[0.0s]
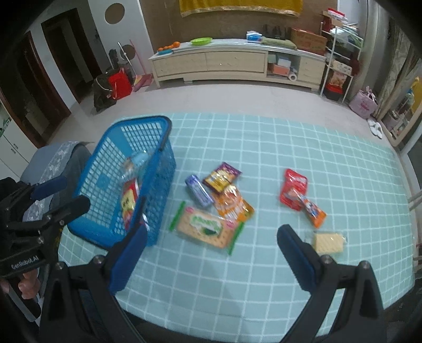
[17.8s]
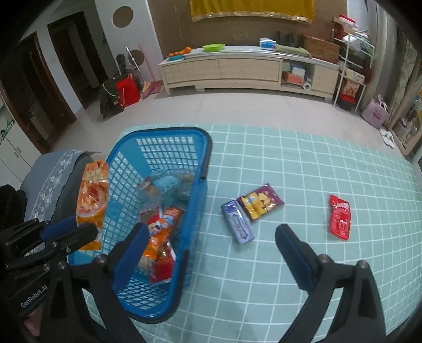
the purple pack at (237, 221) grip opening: 1.2 in.
